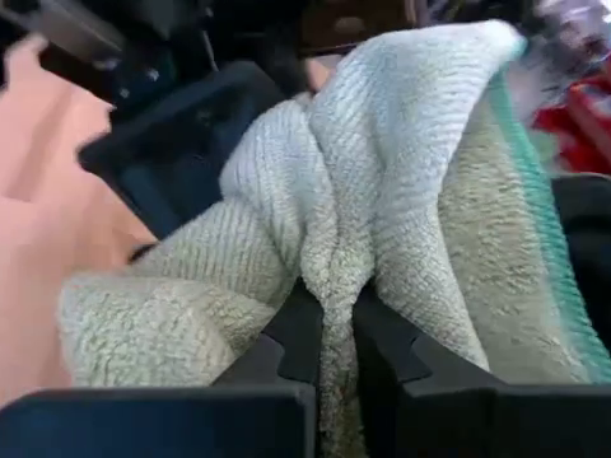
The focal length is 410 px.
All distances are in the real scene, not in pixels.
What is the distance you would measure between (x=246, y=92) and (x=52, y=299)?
166mm

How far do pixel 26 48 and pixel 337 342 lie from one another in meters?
0.325

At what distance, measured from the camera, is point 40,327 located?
195mm

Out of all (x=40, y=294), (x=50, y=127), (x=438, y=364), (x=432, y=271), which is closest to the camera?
(x=438, y=364)

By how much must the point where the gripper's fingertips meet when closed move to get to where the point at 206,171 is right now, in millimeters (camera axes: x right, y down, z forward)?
(-36, -35, 7)

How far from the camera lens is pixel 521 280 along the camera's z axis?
0.310ft

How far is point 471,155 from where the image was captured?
101 mm

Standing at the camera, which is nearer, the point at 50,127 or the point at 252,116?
the point at 252,116

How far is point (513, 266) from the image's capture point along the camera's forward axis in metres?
0.095

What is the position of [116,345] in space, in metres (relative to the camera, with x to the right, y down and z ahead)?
(-0.039, 0.024, 0.084)

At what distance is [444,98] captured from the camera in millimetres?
89

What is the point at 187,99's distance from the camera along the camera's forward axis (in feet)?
0.356

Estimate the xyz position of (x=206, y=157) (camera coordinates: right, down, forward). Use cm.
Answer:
(-2.8, -2.0, 11.5)

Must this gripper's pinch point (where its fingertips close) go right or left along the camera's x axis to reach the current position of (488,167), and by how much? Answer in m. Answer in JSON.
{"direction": "right", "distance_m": 0.037}

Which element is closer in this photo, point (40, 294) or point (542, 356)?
point (542, 356)

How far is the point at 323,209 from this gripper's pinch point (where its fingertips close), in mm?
29

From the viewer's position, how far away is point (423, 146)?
0.088 m

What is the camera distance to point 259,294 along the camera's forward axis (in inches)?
3.86

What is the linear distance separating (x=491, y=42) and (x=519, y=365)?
2.90 inches

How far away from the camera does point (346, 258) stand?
0.089 metres

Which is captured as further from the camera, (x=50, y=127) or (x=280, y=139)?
(x=50, y=127)

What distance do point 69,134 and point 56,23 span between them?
0.201 metres

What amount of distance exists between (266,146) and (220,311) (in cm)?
4.1

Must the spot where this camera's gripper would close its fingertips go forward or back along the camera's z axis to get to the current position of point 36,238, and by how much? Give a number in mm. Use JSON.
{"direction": "forward", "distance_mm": 108}

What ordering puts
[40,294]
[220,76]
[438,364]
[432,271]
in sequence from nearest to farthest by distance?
[438,364]
[432,271]
[220,76]
[40,294]

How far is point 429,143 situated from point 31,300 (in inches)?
8.10

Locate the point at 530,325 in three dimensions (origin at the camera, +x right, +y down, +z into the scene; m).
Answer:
(0.051, 0.022, 0.093)
